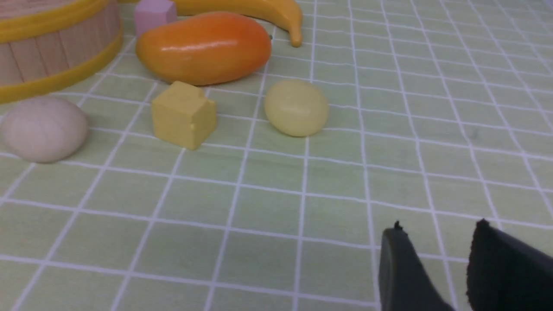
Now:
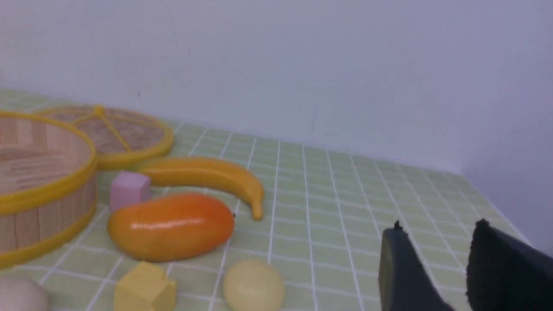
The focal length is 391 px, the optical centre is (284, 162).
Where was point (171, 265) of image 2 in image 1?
[208, 89]
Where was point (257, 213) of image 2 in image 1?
[296, 38]
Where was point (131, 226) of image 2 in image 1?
[160, 49]
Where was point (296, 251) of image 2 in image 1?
[340, 75]
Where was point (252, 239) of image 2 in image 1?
[292, 64]
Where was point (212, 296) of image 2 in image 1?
[254, 117]
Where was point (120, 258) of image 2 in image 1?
[154, 83]
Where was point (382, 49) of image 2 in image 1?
out of view
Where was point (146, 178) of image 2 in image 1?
[171, 2]
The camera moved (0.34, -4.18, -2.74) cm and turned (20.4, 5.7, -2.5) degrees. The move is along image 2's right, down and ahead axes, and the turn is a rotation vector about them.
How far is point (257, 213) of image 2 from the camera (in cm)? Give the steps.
In image 1: (296, 38)
Lens distortion: small
Without the rotation = (296, 38) rotated by (-20.4, -5.7, 2.5) degrees = (259, 181)
Shift in y = 181 - 213 = -32 px
Pixels from centre = 181 - 162 = 19 px
Depth = (focal length · move down - pixels from centre · move ahead) / shift = (391 · (-4.18) - 19 · (-2.74)) / (-32) = (-1634.38 - (-52.06)) / (-32) = -1582.32 / (-32) = 49.4 cm
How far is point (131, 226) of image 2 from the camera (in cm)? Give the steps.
In image 1: (160, 49)
Lens distortion: small
Without the rotation = (160, 49) rotated by (-20.4, -5.7, 2.5) degrees = (123, 184)
Shift in y = 184 - 226 = -42 px
Pixels from centre = 184 - 162 = 22 px
Depth = (focal length · move down - pixels from centre · move ahead) / shift = (391 · (-4.18) - 22 · (-2.74)) / (-42) = (-1634.38 - (-60.28)) / (-42) = -1574.1 / (-42) = 37.5 cm
